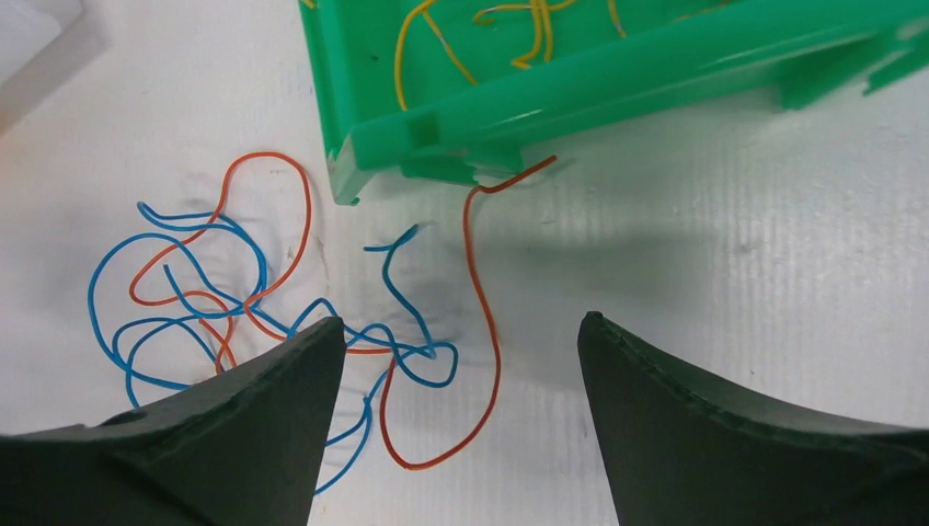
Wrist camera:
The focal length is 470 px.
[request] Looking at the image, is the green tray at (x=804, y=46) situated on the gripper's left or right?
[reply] Right.
